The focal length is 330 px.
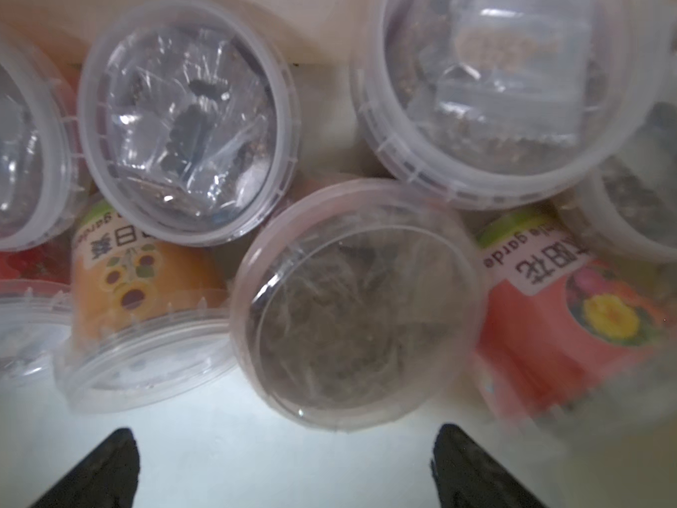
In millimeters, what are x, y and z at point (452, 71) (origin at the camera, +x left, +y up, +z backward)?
(-31, 48, -101)

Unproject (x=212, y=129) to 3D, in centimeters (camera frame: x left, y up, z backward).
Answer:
(4.1, 3.8, -10.3)

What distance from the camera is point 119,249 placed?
101mm

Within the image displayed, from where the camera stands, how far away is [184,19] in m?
0.098

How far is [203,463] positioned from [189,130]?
0.472 ft

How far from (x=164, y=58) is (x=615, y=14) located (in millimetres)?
124

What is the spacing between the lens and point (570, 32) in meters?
0.099

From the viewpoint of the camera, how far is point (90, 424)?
0.500 feet

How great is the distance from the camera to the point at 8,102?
9.4cm

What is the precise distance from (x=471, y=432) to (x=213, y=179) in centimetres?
15.4

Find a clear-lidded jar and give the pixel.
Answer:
(357,304)

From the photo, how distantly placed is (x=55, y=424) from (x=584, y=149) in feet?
0.792

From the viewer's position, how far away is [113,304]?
0.314 ft

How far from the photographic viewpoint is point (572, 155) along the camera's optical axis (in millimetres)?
100

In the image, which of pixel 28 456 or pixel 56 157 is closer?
pixel 56 157

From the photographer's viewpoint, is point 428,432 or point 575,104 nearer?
point 575,104

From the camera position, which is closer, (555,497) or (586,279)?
(586,279)

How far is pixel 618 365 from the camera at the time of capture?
103mm
